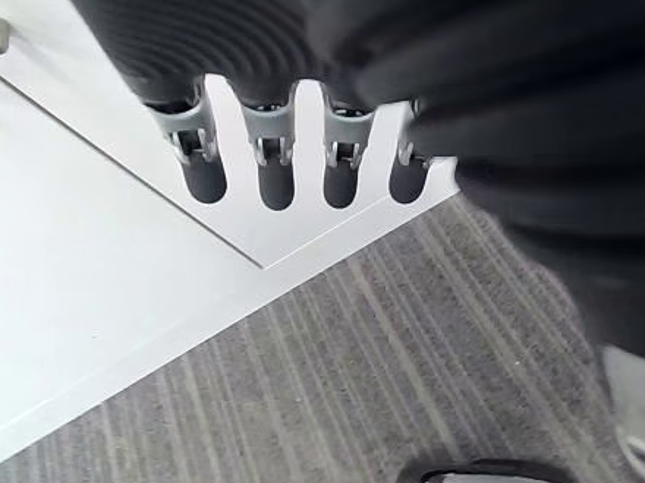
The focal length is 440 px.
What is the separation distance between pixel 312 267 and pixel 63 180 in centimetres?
33.2

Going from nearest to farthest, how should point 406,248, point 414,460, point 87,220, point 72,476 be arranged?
point 87,220
point 414,460
point 406,248
point 72,476

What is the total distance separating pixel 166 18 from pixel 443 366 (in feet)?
1.72

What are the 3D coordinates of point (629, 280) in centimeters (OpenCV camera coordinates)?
(4.9, 0.6, 6.9)

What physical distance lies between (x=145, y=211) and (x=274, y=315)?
22.8 cm

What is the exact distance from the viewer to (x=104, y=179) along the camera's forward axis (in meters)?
0.44

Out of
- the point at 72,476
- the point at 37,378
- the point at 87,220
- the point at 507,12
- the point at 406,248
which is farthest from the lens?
the point at 37,378

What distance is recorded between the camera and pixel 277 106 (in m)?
0.13

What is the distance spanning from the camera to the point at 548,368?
0.49m

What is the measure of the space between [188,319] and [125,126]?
385mm

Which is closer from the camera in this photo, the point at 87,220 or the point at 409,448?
the point at 87,220

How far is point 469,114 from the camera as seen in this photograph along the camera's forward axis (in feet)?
0.22

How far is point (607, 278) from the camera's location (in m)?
0.07

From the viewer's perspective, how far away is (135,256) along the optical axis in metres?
0.59

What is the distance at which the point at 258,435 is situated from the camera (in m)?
0.61

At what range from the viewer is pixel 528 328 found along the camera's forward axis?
1.654ft

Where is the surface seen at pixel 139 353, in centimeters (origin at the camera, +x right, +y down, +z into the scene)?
(-27.2, 16.6, 72.0)

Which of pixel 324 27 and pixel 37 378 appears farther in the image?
pixel 37 378

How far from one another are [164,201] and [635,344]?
49.2cm

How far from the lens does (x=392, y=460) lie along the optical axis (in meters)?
0.54

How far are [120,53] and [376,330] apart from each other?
524 millimetres

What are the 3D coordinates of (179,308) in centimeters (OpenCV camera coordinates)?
(-22.7, 10.4, 75.6)
